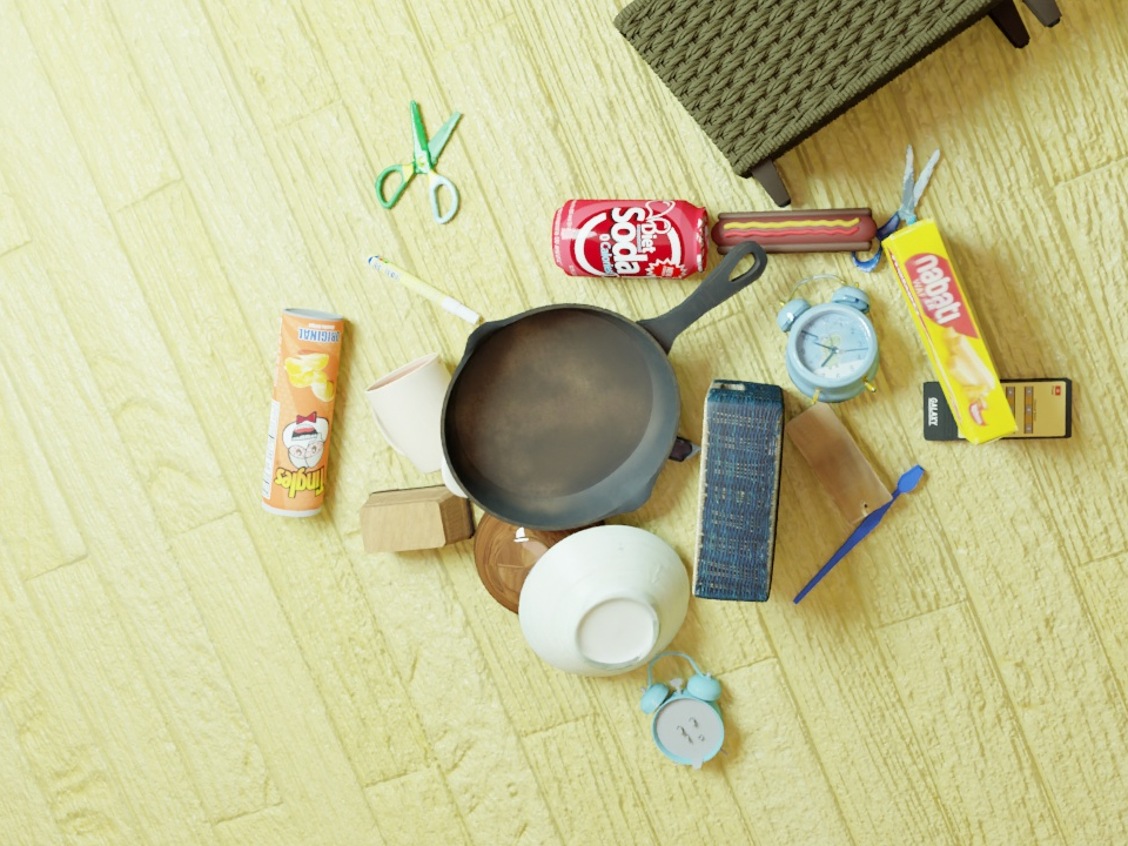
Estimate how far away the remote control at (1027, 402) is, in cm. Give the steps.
Opposite edges: (923, 411), (1072, 407)
Physical span across the view ≈ 14.1 cm
Span in pixels = √((1072 − 923)² + (411 − 407)²) = 149 px
Focal length ≈ 1080 px
Depth = focal length × physical span ÷ span in pixels = 1080 × 14.1 ÷ 149 = 102.2 cm
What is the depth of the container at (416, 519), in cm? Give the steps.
Opposite edges: (360, 523), (473, 513)
Physical span across the view ≈ 11.9 cm
Span in pixels = √((473 − 360)² + (523 − 513)²) = 113 px
Depth = focal length × physical span ÷ span in pixels = 1080 × 11.9 ÷ 113 = 113.7 cm
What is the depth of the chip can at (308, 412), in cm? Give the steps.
Opposite edges: (314, 310), (289, 516)
Physical span across the view ≈ 21.9 cm
Span in pixels = √((314 − 289)² + (516 − 310)²) = 208 px
Depth = focal length × physical span ÷ span in pixels = 1080 × 21.9 ÷ 208 = 113.7 cm
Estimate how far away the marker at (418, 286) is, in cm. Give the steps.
Opposite edges: (368, 257), (481, 323)
Physical span across the view ≈ 13.4 cm
Span in pixels = √((481 − 368)² + (323 − 257)²) = 131 px
Depth = focal length × physical span ÷ span in pixels = 1080 × 13.4 ÷ 131 = 110.5 cm
